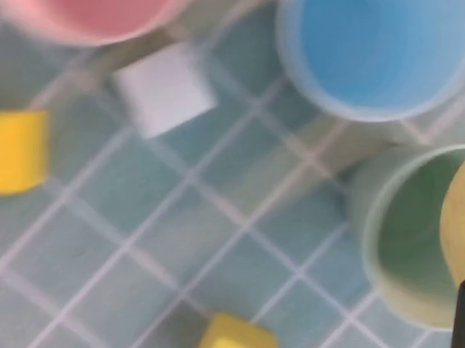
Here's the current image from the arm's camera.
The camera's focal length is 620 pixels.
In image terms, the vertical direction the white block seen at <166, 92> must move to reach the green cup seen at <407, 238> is down.
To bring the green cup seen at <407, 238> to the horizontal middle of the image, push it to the left.
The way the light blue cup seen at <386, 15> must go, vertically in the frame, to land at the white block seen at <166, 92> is down.
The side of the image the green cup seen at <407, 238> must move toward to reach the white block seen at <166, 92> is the left.
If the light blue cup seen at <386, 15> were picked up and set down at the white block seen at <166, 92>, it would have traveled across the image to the left.
